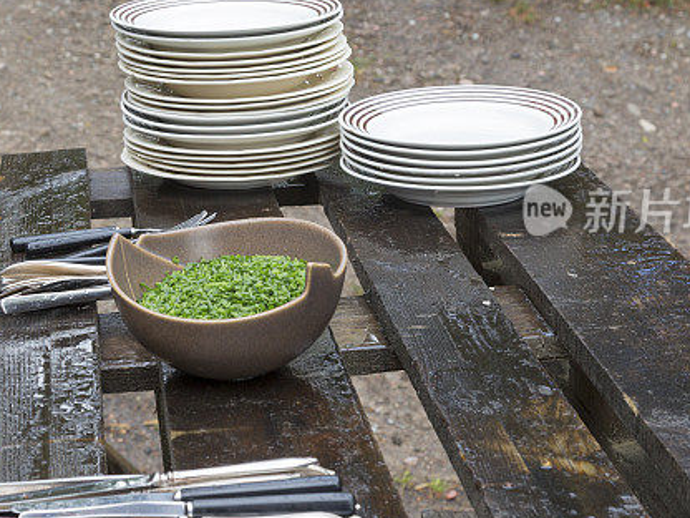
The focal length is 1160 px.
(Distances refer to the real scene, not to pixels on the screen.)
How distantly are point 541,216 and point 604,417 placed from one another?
12.9 inches

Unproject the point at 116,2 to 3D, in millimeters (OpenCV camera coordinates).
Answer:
(-929, -1047, 4636)

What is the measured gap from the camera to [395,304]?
59.3 inches

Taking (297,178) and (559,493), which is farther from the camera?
(297,178)

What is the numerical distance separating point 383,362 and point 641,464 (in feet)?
1.48

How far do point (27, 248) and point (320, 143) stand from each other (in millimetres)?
534

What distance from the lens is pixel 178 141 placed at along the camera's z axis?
1.87 m

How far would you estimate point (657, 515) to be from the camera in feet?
5.64

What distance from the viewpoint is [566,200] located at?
5.99 feet

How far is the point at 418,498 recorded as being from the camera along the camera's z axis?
2920 mm

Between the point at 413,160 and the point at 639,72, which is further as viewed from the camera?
the point at 639,72

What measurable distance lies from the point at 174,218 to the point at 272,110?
0.77 feet

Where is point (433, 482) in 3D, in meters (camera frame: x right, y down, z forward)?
(0.22, 0.56, 2.96)

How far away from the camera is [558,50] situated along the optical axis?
448 centimetres

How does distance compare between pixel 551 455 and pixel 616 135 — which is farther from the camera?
pixel 616 135

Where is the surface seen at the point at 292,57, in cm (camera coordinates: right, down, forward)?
(-8, -32, 184)

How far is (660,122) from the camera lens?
14.0 ft

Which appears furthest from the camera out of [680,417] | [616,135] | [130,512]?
[616,135]

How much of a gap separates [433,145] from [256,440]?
0.65 m

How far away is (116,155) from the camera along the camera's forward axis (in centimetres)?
398

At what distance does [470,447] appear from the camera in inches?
47.8

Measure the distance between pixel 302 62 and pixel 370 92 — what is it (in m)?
2.39

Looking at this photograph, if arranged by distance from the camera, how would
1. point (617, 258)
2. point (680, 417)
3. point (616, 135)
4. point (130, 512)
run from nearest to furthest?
point (130, 512) → point (680, 417) → point (617, 258) → point (616, 135)
